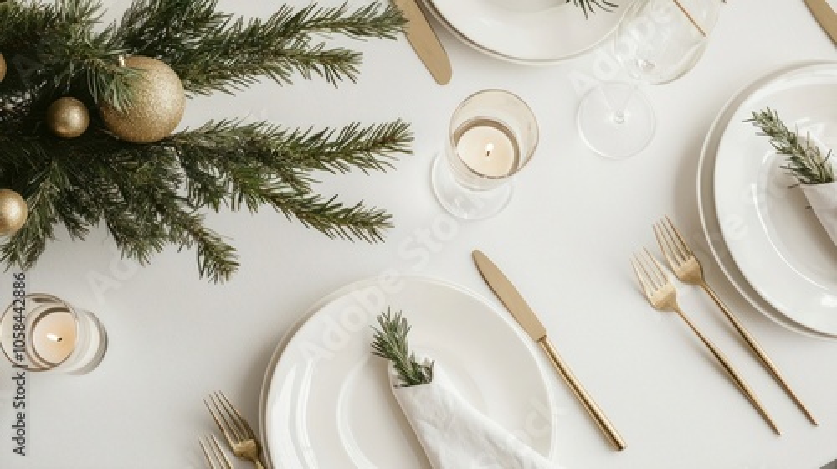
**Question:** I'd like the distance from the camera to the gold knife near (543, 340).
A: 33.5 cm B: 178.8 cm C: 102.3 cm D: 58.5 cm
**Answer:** C: 102.3 cm

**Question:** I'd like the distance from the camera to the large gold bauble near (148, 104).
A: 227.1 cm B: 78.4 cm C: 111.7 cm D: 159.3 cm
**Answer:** B: 78.4 cm

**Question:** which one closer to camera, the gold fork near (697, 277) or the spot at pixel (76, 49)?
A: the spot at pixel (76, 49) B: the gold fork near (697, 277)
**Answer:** A: the spot at pixel (76, 49)

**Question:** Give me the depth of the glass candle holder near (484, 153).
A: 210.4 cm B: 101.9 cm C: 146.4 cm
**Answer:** B: 101.9 cm

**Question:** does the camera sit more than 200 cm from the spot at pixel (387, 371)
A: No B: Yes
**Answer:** A: No

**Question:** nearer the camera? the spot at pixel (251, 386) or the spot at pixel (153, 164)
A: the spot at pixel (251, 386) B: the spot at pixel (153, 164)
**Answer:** B: the spot at pixel (153, 164)

